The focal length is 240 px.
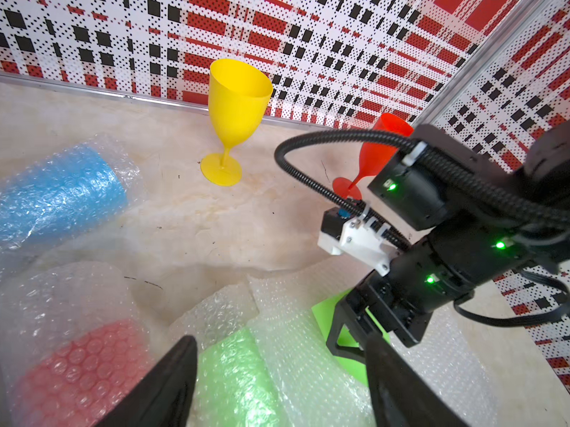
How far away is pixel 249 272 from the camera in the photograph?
0.35 metres

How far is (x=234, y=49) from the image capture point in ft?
1.60

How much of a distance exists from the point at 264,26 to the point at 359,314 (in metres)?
0.51

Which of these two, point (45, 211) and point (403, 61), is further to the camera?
point (403, 61)

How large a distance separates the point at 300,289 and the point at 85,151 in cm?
32.2

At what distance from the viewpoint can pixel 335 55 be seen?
0.56 meters

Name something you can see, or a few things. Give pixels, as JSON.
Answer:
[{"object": "wrapped green glass", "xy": [234, 372]}, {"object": "wrapped red glass", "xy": [82, 362]}]

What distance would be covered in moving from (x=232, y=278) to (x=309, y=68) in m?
0.49

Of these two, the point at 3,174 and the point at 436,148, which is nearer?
the point at 436,148

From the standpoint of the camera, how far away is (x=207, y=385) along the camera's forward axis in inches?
8.38

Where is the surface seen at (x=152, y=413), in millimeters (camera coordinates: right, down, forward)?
(-36, 50, 64)

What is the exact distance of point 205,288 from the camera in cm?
31.9

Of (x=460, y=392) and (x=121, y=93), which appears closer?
(x=460, y=392)

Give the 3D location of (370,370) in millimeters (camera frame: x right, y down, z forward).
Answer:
(32, 55, 92)

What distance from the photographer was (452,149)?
18.0cm

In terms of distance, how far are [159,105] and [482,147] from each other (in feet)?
2.66

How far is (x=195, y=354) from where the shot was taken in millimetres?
94

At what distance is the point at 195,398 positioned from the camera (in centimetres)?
21.8
